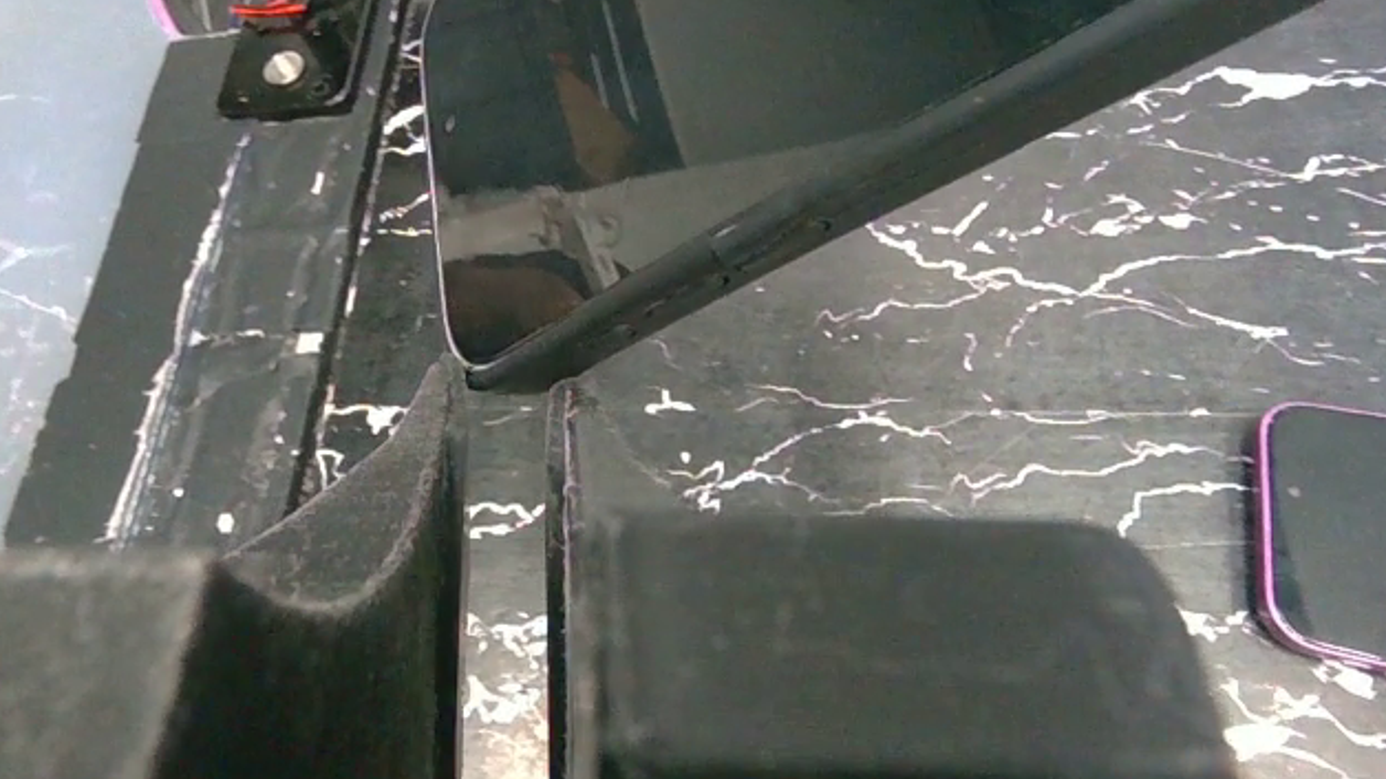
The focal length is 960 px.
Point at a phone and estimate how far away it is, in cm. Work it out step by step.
Position in the image: (1376, 484)
Edges: (1377, 670), (1381, 416)
Apparent size = √((1381 − 1377)² + (670 − 416)²) = 254 px
Actual size ≈ 7.1 cm
Distance = focal length × actual size ÷ apparent size = 960 × 7.1 ÷ 254 = 26.8 cm
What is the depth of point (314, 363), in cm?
37.7
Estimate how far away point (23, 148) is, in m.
0.478
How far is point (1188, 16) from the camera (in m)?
0.070
